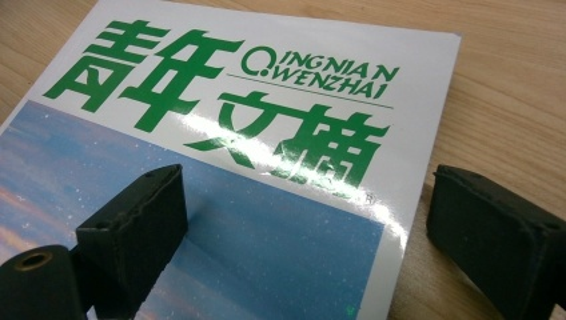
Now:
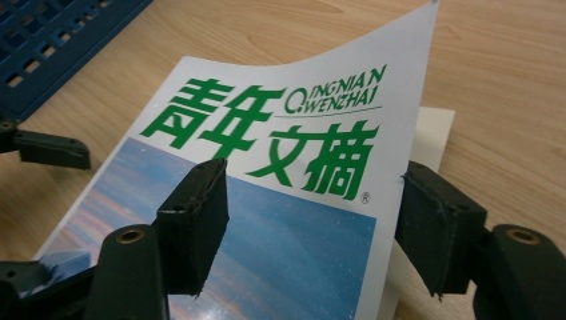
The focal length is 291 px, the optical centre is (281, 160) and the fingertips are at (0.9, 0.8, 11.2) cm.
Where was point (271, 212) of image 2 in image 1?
[222, 199]
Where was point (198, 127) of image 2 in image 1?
[119, 83]
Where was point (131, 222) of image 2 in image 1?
[26, 214]
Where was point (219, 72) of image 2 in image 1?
[150, 12]
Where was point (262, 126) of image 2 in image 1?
[208, 83]
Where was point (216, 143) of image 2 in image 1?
[144, 103]
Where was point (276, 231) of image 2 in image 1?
[231, 224]
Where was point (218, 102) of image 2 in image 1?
[147, 49]
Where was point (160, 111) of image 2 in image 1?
[71, 64]
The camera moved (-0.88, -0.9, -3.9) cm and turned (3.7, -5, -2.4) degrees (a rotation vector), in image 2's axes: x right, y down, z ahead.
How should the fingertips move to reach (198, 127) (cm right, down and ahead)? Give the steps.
Same point in image 1: (119, 83)
Lens distortion: small
Corrected for the turn = (119, 83) rotated by (-3.7, 5, 2.4) degrees = (156, 100)
Shift in x = 156 - 198 = -42 px
Pixels from centre = 156 - 281 = -125 px
Depth = (focal length * move right - pixels from centre * move ahead) / shift = (291 * (-0.88) - (-125) * (-3.9)) / (-42) = (-256.08 - 487.5) / (-42) = -743.58 / (-42) = 17.7 cm
Right of the camera = (x - centre x) * depth / focal length = (198 - 281) * 17.7 / 291 = -5.0 cm
Down from the camera = (y - centre y) * depth / focal length = (127 - 160) * 17.7 / 291 = -2.0 cm
Offset = (right, down, depth) - fingertips = (-5.0, -2.0, 17.7) - (0.9, 0.8, 11.2) = (-5.9, -2.8, 6.5) cm
Would the fingertips close on that exact spot? no
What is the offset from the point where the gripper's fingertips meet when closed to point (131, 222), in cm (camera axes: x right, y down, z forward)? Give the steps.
Same point in image 1: (26, 214)
Lens distortion: small
Corrected for the turn = (26, 214) rotated by (-3.7, 5, 2.4) degrees = (63, 220)
Shift in x = 63 - 131 = -68 px
Pixels from centre = 63 - 281 = -218 px
Depth = (focal length * move right - pixels from centre * move ahead) / shift = (291 * (-0.88) - (-218) * (-3.9)) / (-68) = (-256.08 - 850.2) / (-68) = -1106.28 / (-68) = 16.3 cm
Right of the camera = (x - centre x) * depth / focal length = (131 - 281) * 16.3 / 291 = -8.4 cm
Down from the camera = (y - centre y) * depth / focal length = (222 - 160) * 16.3 / 291 = 3.5 cm
Offset = (right, down, depth) - fingertips = (-8.4, 3.5, 16.3) - (0.9, 0.8, 11.2) = (-9.3, 2.7, 5.1) cm
Would the fingertips close on that exact spot? no
